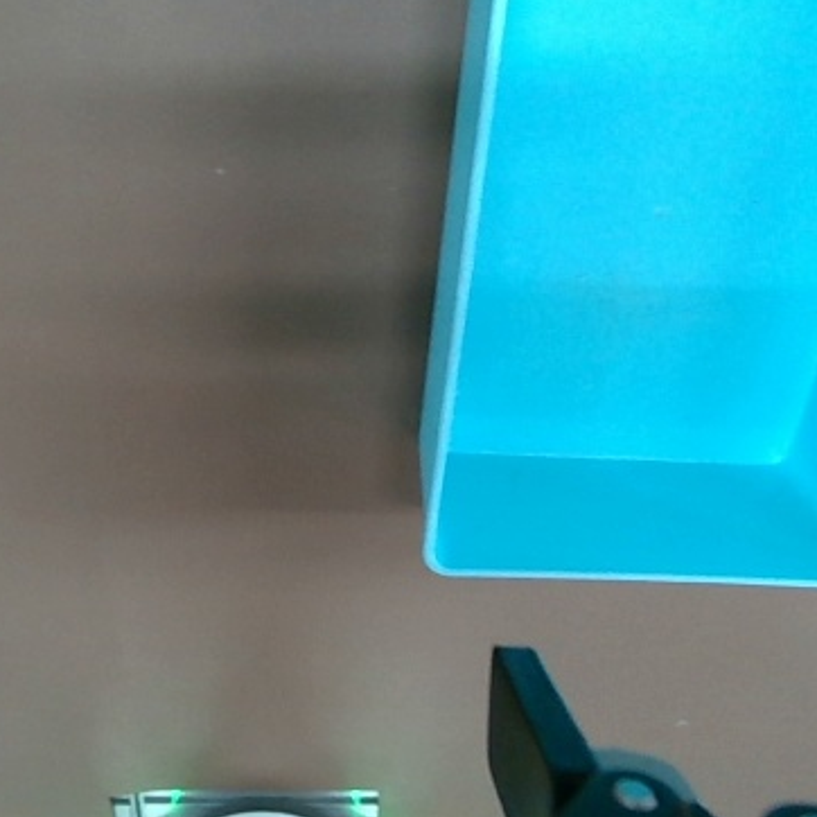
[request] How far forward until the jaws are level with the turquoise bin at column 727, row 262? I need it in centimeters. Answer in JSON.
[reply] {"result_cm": 30.7}
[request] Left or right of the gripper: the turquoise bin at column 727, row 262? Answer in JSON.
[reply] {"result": "right"}
